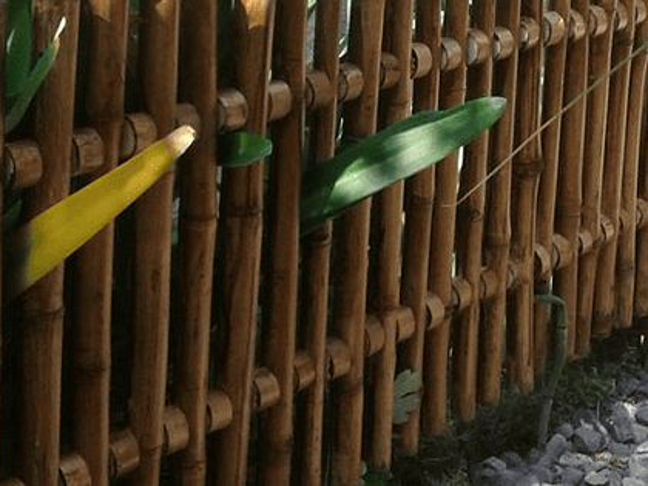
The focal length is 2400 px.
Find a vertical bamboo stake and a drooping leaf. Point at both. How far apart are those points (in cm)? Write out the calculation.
Vertical bamboo stake: pixel (391, 205), depth ≈ 274.4 cm
Drooping leaf: pixel (391, 158), depth ≈ 256.5 cm
Gap across the image ≈ 6.3 cm
Depth gap = 274.4 − 256.5 = 17.9 cm
Straight-line distance = √(gap across the image² + depth gap²) = √(6.3² + 17.9²) = 19.0 cm
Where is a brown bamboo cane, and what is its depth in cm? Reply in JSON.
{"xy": [355, 222], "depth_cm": 268.6}
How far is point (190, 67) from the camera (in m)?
2.426
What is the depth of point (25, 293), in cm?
227.7
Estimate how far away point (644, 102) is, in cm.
337.6
